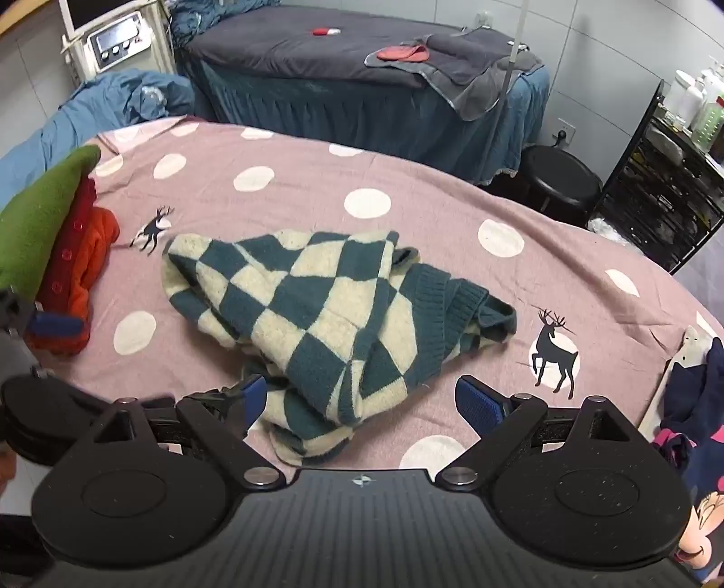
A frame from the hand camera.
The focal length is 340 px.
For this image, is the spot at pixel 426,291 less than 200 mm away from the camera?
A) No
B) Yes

A

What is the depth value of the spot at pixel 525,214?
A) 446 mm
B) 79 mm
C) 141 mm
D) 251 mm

A

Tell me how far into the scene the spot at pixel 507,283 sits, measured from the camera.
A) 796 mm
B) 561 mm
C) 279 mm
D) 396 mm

D

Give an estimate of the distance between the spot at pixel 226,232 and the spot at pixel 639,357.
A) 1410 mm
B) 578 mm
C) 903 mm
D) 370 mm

B

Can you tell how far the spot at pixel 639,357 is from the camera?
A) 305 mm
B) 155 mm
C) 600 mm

A

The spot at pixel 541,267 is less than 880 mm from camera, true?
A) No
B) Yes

B

